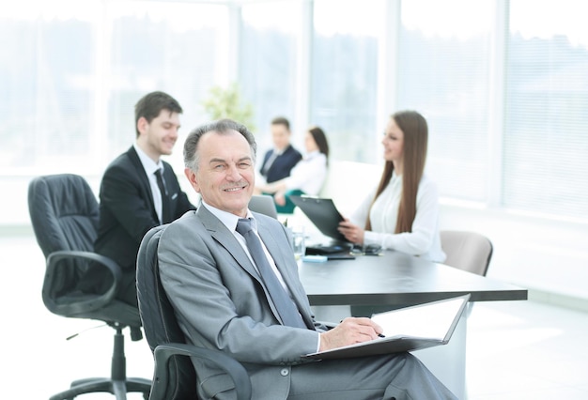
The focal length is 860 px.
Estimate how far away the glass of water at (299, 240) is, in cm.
421.1
